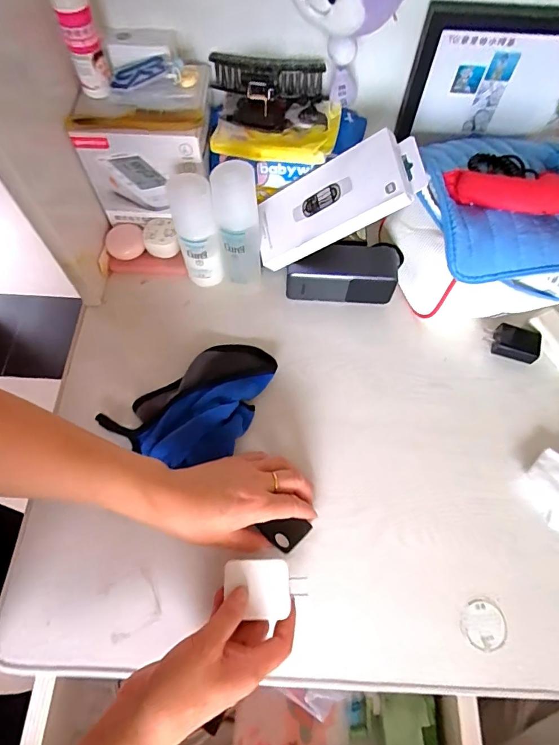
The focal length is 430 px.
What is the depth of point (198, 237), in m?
0.464
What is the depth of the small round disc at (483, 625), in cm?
39.7
